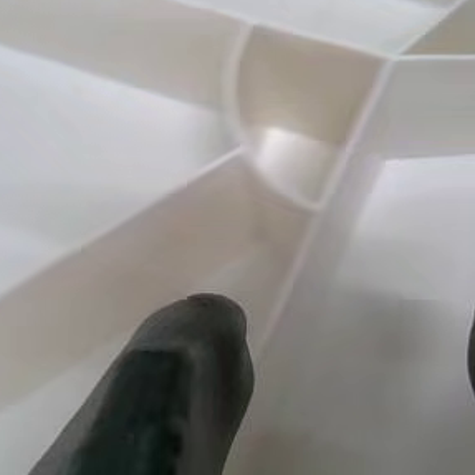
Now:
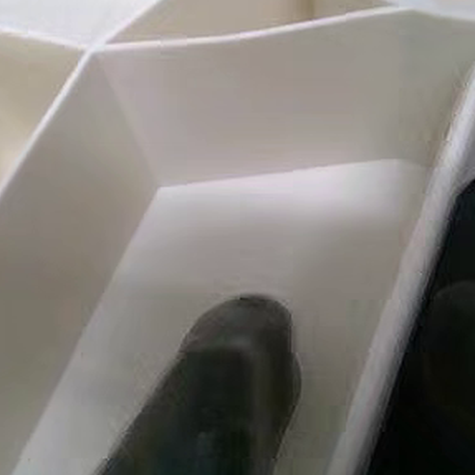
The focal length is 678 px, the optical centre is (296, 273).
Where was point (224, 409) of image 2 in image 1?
on the gripper
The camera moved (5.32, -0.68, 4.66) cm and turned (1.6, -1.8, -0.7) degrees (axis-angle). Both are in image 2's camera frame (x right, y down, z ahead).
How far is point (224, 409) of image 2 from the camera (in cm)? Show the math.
Match in image 1: it moves with the camera, so can't triangulate
Estimated depth ~ 7.0 cm
